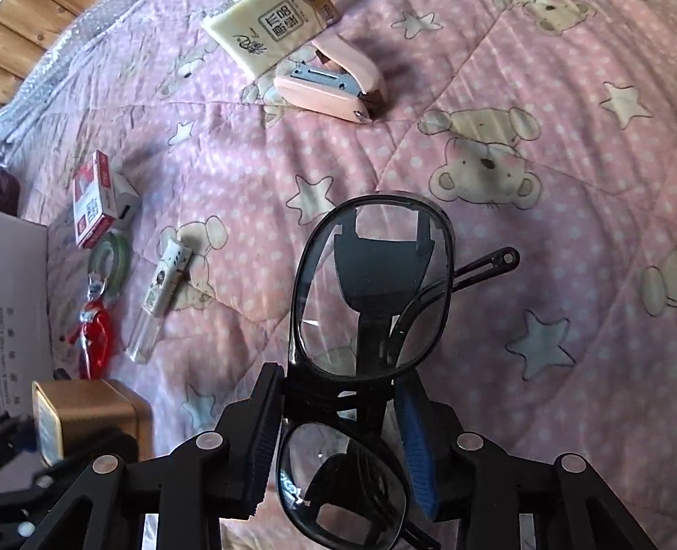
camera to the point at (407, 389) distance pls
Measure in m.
0.10 m
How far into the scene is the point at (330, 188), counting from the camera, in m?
0.17 m
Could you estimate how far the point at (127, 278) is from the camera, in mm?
223 mm
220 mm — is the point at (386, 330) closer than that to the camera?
Yes
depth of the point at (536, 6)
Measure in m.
0.15 m
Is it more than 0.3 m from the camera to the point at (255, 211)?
No
